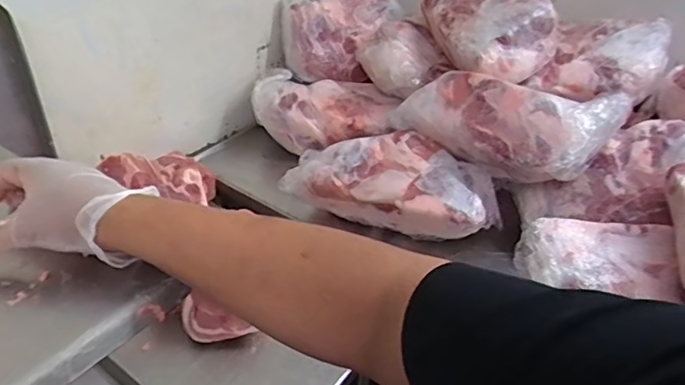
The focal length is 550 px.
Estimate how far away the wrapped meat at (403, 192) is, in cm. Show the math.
Edge pixels: (288, 169), (501, 224)
True span ≈ 42.4 cm
Apparent span = √((501 - 288)² + (224 - 169)²) = 220 px
Distance from the camera = focal length × true span / apparent span = 550 × 42.4 / 220 = 106.0 cm
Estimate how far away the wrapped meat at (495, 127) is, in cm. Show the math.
Edge pixels: (391, 112), (608, 140)
True span ≈ 41.7 cm
Apparent span = √((608 - 391)² + (140 - 112)²) = 219 px
Distance from the camera = focal length × true span / apparent span = 550 × 41.7 / 219 = 104.7 cm
